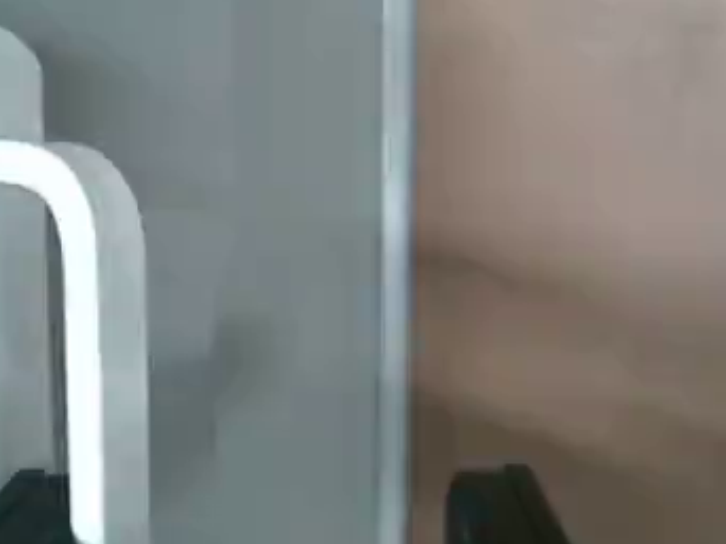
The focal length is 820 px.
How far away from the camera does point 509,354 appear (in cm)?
37.3

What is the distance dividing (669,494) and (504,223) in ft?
0.437

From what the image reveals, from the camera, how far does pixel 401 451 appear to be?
39.4 centimetres

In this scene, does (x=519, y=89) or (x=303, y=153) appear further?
(x=519, y=89)

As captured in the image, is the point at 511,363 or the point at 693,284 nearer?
the point at 693,284

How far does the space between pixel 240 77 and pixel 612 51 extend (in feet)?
0.541

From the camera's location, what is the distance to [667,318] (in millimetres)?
343

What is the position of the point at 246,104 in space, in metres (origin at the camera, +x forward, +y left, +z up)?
(0.259, 0.037, 0.054)

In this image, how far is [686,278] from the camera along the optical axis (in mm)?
337

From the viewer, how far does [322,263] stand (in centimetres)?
31.9

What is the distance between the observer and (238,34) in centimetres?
25.0

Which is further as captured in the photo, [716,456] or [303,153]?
[716,456]

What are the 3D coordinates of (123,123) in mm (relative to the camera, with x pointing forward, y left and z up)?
(192, 57, 35)

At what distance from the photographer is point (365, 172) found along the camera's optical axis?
1.151ft

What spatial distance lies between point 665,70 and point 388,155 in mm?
120

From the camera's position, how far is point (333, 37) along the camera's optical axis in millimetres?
314

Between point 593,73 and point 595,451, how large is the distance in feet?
0.533

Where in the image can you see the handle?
(115, 388)
